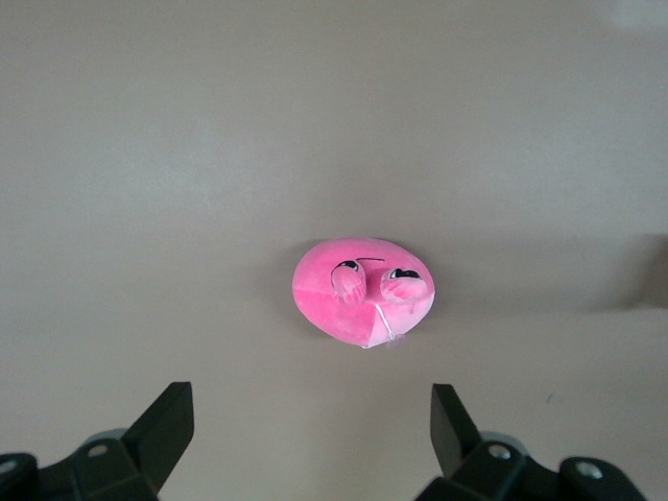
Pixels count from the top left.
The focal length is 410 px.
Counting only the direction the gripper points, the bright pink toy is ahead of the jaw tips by 34.5 centimeters.
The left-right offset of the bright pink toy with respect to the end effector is 6.0 centimeters to the right.
